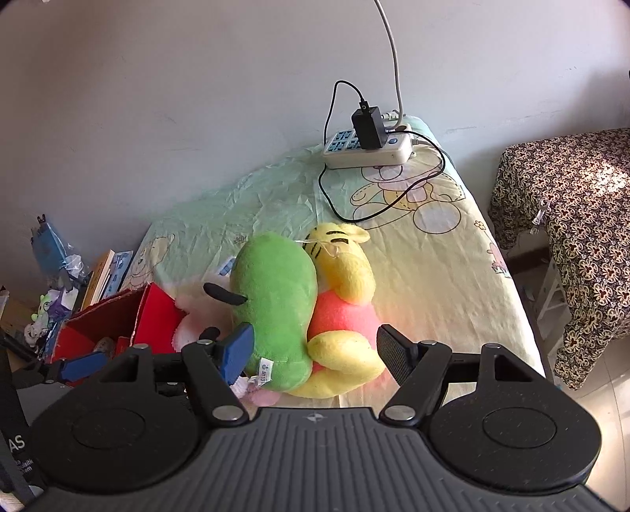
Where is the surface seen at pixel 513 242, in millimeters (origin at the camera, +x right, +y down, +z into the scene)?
(597, -41, 747)

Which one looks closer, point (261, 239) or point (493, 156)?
point (261, 239)

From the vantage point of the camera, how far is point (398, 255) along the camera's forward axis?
35.6cm

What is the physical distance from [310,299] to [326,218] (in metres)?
0.244

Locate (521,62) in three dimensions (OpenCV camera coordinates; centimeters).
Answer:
(46.8, -44.0, 43.6)

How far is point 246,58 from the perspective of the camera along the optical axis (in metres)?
0.479

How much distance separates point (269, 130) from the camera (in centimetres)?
60.4

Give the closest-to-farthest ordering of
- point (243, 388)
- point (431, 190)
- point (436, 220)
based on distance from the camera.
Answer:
point (243, 388), point (436, 220), point (431, 190)

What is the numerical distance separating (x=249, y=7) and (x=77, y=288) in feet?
3.257

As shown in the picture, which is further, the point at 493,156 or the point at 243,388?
the point at 493,156

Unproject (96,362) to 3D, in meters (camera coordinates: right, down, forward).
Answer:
(-0.191, 0.093, 0.190)

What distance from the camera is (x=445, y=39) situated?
0.435m

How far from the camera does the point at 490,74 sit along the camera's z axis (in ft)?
1.557

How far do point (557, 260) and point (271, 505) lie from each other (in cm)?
62.5

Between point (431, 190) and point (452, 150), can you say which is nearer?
point (431, 190)

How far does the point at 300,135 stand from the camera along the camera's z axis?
24.28 inches

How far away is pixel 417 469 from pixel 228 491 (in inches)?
1.27

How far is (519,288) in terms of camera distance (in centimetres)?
92.2

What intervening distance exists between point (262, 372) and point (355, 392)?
4.81 inches

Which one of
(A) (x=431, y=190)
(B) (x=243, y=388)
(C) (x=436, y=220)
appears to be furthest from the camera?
(A) (x=431, y=190)

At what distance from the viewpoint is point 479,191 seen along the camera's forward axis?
2.356 feet

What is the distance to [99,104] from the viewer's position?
496 millimetres

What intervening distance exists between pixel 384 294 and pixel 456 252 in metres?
0.101
